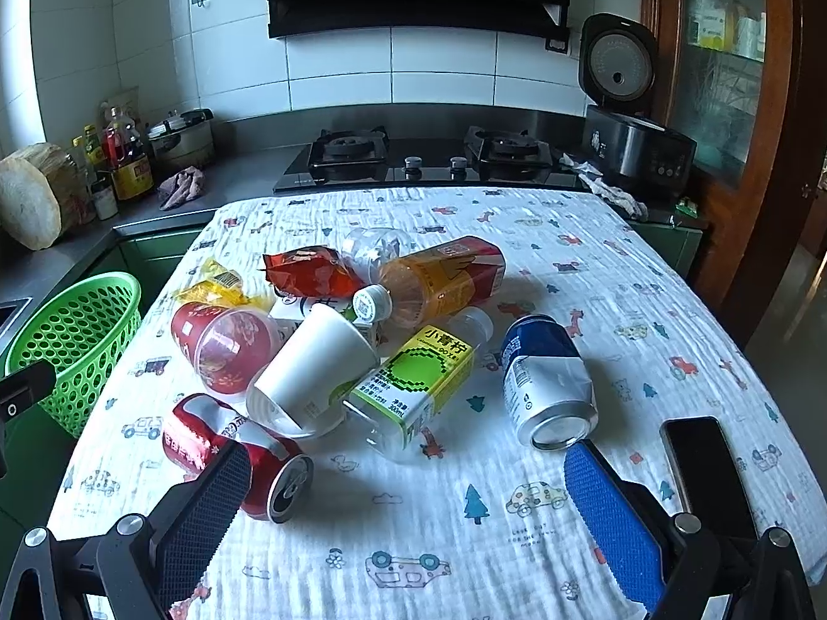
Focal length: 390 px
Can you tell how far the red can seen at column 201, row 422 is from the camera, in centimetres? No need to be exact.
around 24 centimetres
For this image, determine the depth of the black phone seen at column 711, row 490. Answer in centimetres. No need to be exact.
around 23 centimetres
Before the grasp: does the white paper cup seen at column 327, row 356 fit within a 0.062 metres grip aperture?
nope
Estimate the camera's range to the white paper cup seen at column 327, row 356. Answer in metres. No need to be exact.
around 0.29 metres
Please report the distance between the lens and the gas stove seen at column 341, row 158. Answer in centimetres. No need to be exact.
around 90 centimetres
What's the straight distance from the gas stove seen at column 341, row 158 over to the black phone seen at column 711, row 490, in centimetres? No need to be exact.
around 98 centimetres
